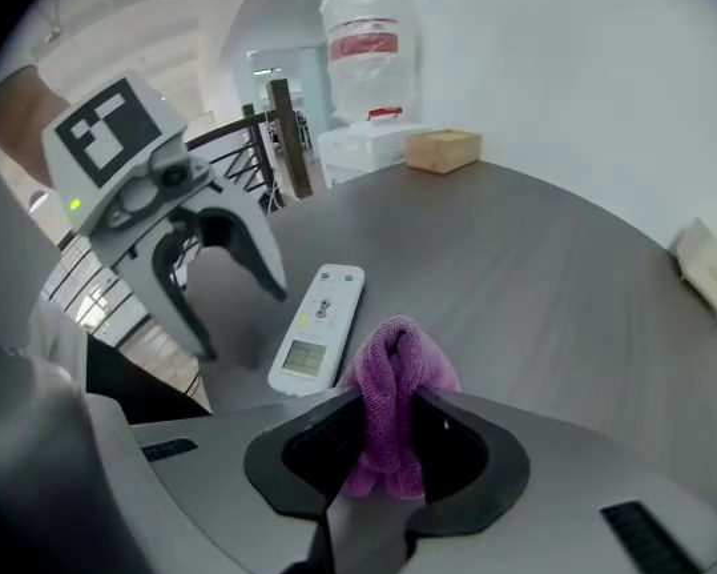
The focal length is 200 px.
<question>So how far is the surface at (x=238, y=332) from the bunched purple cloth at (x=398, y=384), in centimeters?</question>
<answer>The distance is about 18.2 cm.</answer>
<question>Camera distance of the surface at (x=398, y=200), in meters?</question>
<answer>I'd say 0.345 m.</answer>
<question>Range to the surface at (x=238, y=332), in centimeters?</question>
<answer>The depth is 20.1 cm.</answer>
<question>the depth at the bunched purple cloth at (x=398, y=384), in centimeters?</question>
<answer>Around 9.5 cm.</answer>
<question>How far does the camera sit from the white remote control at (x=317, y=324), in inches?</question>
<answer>6.7 in from the camera.</answer>
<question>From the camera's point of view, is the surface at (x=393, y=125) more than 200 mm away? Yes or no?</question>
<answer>yes</answer>
